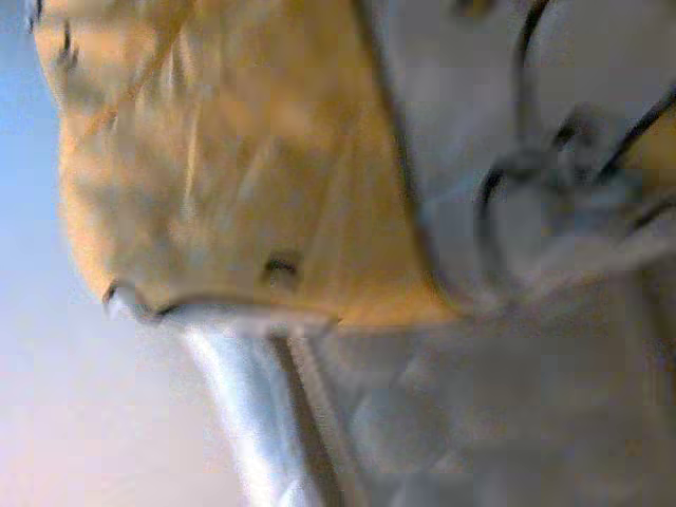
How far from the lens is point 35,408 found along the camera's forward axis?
1.041 feet

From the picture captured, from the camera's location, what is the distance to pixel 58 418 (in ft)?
1.04

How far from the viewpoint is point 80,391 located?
1.069 feet

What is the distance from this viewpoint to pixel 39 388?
0.32 metres

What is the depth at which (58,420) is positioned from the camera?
318 millimetres

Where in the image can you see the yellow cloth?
[231,158]

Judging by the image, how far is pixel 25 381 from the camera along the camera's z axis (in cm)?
32.6

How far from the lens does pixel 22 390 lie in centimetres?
32.2
